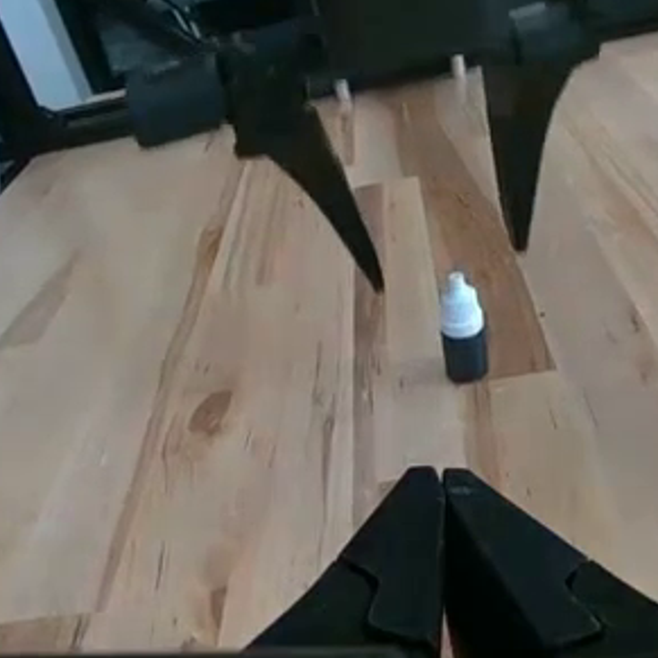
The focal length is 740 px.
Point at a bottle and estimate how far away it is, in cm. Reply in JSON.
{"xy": [462, 315], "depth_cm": 30.2}
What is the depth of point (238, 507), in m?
0.29
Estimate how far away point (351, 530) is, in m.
0.27
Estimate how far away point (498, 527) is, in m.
0.08
